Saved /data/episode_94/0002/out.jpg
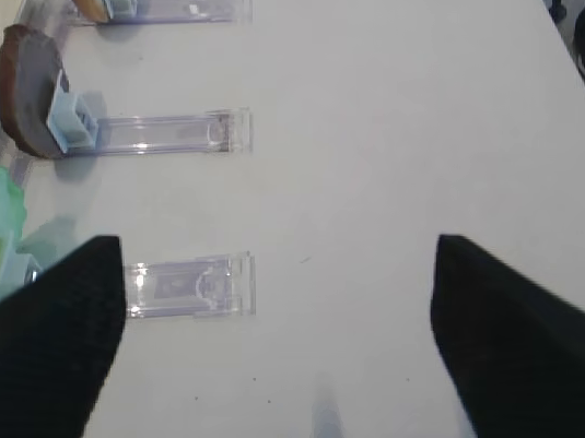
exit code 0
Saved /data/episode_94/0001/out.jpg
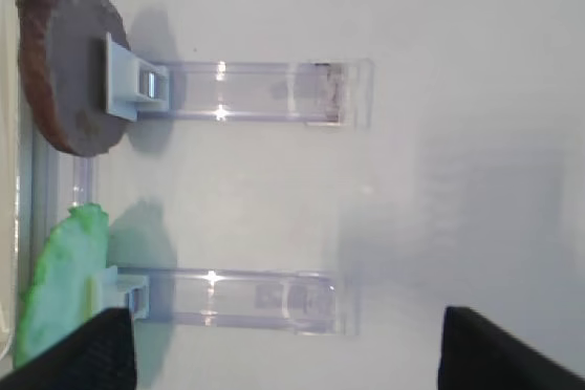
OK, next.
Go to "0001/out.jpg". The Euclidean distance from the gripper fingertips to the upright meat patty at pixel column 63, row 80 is 17.6 cm.
